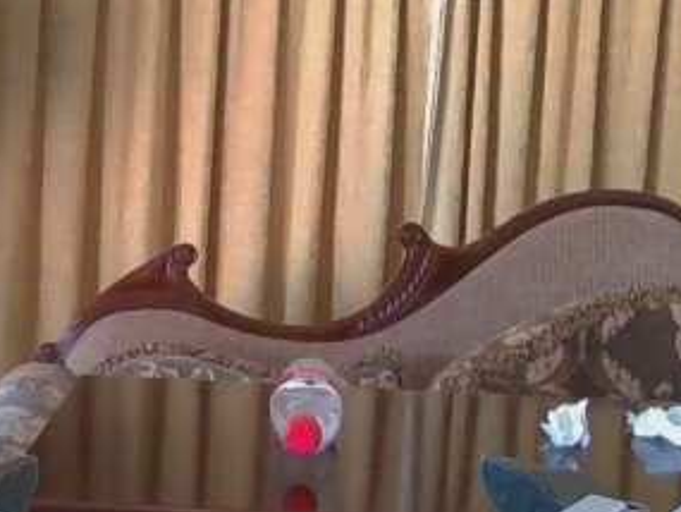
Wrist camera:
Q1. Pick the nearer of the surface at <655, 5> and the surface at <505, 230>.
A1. surface at <505, 230>

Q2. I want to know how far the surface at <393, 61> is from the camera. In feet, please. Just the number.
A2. 9.3

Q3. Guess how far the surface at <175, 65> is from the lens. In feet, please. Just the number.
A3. 9.1

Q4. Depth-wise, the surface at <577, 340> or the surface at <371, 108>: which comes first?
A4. surface at <577, 340>

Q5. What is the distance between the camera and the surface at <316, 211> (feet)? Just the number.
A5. 9.3

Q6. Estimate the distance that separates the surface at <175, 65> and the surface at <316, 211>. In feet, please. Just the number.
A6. 2.0

